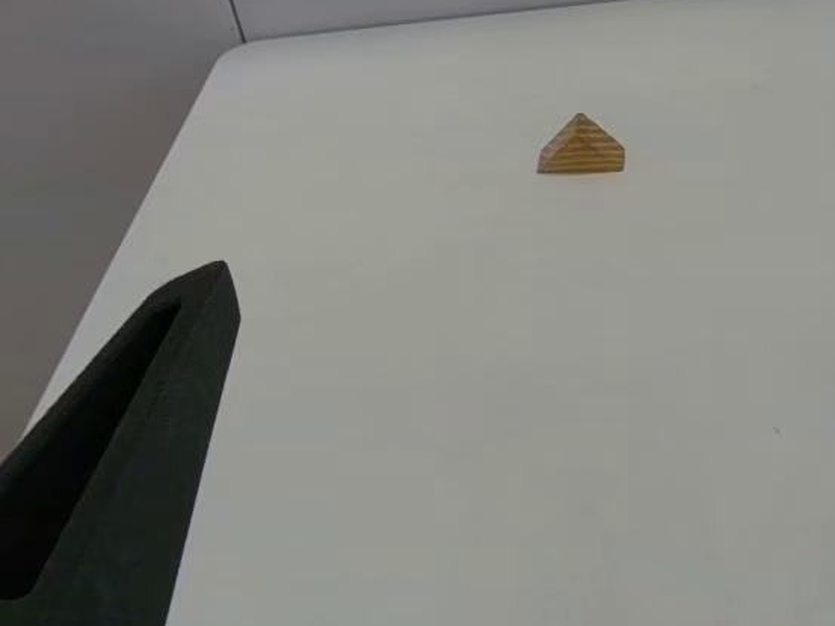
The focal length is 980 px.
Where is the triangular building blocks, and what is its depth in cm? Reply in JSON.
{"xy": [582, 145], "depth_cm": 54.1}
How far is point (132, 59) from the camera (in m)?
0.740
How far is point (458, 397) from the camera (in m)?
0.418
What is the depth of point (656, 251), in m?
0.480
